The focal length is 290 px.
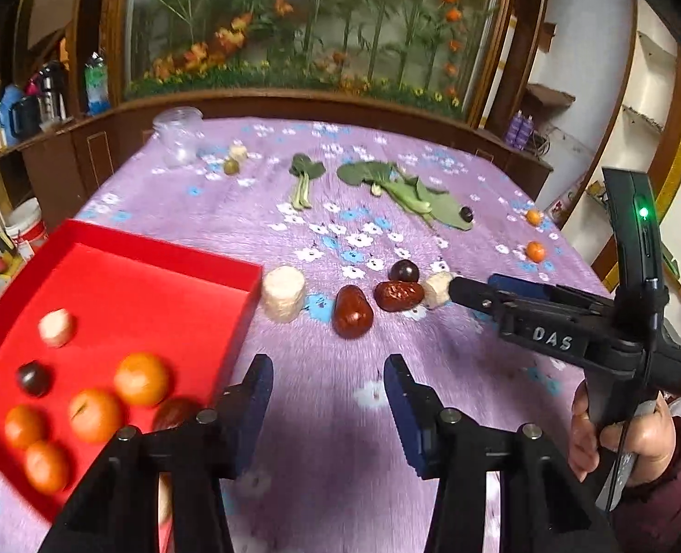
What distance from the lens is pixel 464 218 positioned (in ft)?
1.296

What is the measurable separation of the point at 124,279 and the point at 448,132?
59.60 inches

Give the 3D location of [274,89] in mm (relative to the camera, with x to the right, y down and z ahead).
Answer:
(-282, -834, 1040)

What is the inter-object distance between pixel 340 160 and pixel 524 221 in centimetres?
37.4

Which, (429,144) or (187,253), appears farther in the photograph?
(429,144)

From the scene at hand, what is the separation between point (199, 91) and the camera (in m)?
0.946

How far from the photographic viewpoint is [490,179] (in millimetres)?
586

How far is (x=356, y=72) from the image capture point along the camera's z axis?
1084mm

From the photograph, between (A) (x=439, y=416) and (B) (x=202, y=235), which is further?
(B) (x=202, y=235)

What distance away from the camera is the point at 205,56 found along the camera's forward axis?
33.53 inches

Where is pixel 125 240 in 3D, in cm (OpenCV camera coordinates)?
(-19.5, -3.5, 20.3)

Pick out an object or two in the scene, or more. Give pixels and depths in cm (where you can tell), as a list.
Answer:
- green fruit [231, 166]: 36.4 cm
- dark plum [404, 271]: 25.7 cm
- red tray [163, 252]: 20.8 cm
- clear plastic jar [178, 135]
- pale chunk [55, 327]

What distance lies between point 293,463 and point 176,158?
1.437 ft

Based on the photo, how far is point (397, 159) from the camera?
1.745ft

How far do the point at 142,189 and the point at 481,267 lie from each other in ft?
1.541

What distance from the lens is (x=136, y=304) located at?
0.623 ft

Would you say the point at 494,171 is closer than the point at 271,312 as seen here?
No

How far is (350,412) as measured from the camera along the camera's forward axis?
175mm
